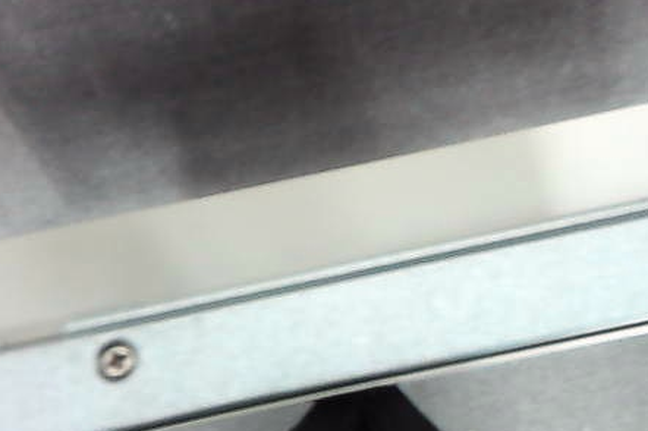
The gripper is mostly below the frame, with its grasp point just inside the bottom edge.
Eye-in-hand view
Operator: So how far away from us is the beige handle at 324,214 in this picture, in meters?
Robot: 0.142
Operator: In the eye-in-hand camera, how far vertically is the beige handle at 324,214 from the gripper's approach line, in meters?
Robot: up: 0.029
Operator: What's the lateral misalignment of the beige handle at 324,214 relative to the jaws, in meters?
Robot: left: 0.009
